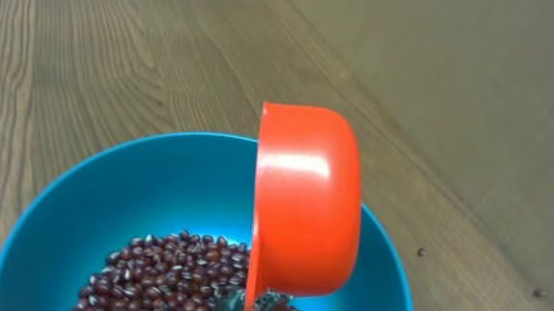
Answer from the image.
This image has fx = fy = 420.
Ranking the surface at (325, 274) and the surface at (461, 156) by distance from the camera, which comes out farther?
The surface at (461, 156)

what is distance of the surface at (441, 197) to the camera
Around 402 millimetres

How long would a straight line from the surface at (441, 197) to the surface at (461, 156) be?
Around 44 millimetres

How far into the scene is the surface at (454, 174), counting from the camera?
Around 415 millimetres

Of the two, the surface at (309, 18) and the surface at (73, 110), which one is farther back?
The surface at (309, 18)

